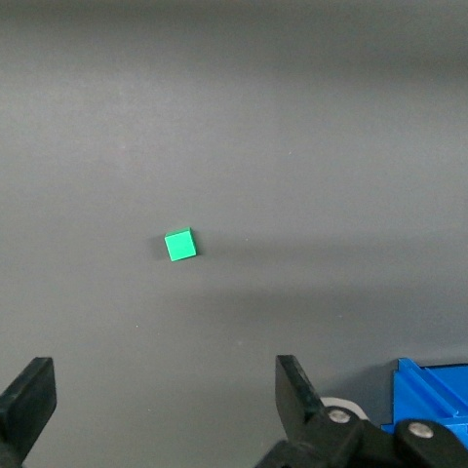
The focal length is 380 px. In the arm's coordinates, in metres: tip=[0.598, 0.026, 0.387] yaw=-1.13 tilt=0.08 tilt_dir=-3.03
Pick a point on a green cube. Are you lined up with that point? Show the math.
Green cube: pixel (179, 241)
Spot straight below the gripper: (189, 241)
Error right in the image ≈ -0.013 m
Error up in the image ≈ 0.002 m
Image right, in the arm's axes = (cos(yaw), sin(yaw)) = (cos(-1.13), sin(-1.13)) = (0.427, -0.904)
Image up, in the arm's axes = (-sin(yaw), cos(yaw)) = (0.904, 0.427)
Move = error right * image right + error up * image up = -0.013 * (0.427, -0.904) + 0.002 * (0.904, 0.427) = (-0.004, 0.013) m
Goal = tip + move = (0.598, 0.026) + (-0.004, 0.013) = (0.594, 0.039) m
Length of the move = sqrt((-0.004)^2 + 0.013^2) = 0.014 m
Lined up (within 0.02 m)? 0.014 < 0.02, so yes
